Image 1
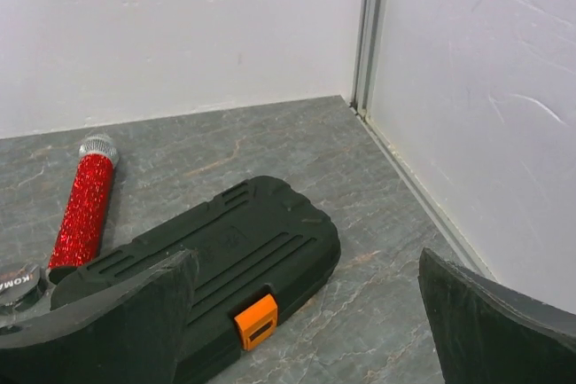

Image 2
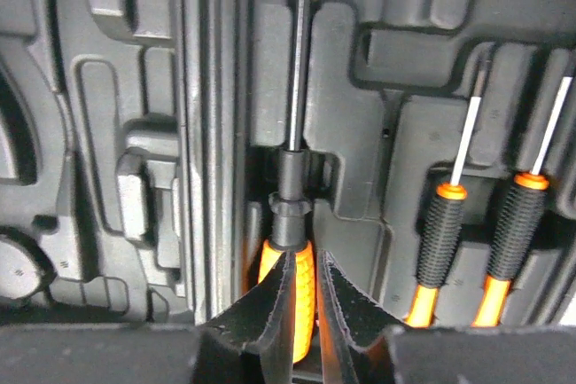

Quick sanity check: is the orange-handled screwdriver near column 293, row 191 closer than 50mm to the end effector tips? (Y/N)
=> Y
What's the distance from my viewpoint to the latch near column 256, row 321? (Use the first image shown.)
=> 317mm
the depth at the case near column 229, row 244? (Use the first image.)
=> 354mm
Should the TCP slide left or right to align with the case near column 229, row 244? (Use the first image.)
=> Left
